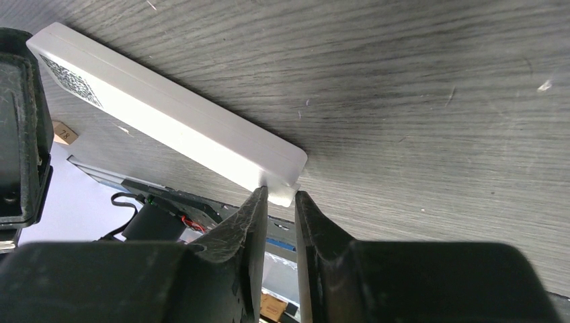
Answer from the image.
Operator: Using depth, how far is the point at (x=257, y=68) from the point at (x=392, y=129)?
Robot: 0.055 metres
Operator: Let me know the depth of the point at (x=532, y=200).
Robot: 0.100 metres
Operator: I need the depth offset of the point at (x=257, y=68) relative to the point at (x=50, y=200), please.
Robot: -0.426 metres
